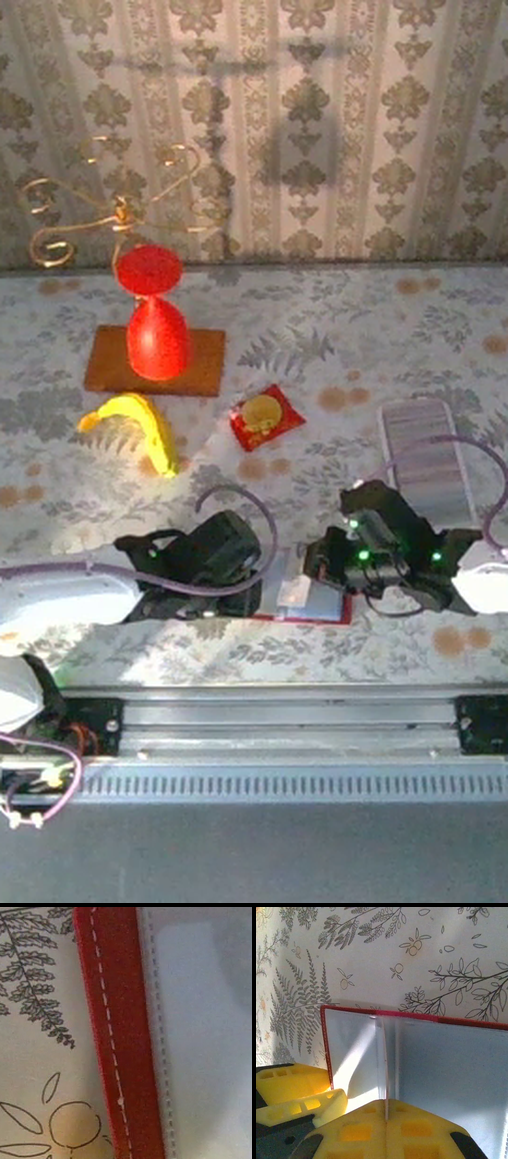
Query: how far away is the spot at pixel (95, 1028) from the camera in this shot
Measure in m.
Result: 0.084
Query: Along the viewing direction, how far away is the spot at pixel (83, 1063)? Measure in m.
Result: 0.090
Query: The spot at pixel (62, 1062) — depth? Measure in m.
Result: 0.089
